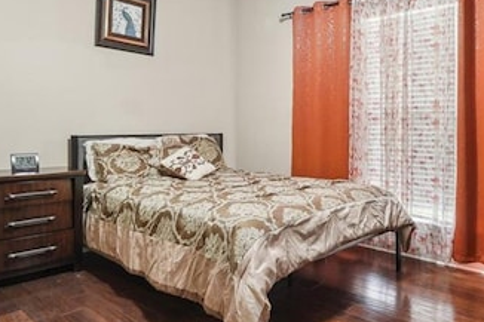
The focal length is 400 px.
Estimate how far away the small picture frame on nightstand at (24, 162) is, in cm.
282.0
